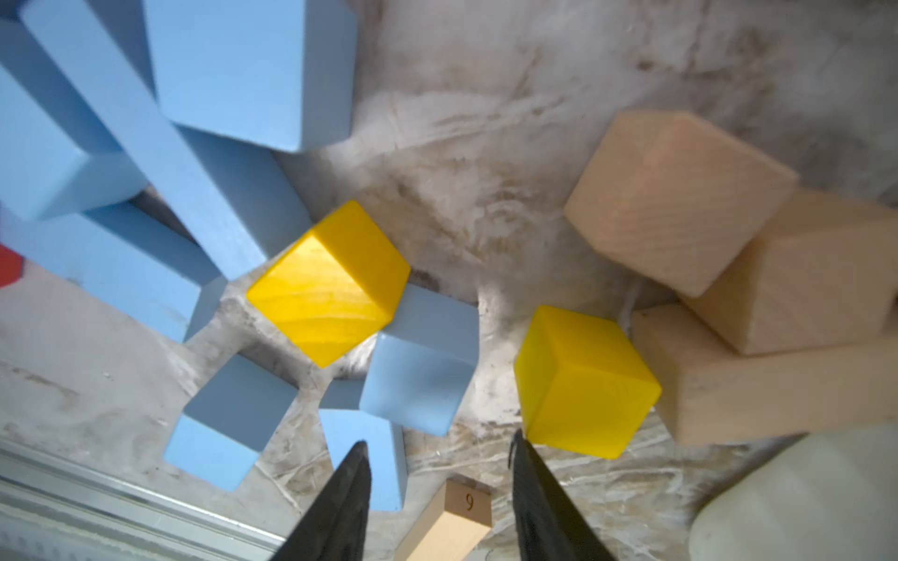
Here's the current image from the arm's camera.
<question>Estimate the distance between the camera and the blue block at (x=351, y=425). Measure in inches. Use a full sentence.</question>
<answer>As far as I can tell, the blue block at (x=351, y=425) is 4.9 in from the camera.</answer>
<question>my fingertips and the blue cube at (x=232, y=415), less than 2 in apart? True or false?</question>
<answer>False.</answer>
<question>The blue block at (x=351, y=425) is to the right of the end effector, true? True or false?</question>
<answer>False.</answer>
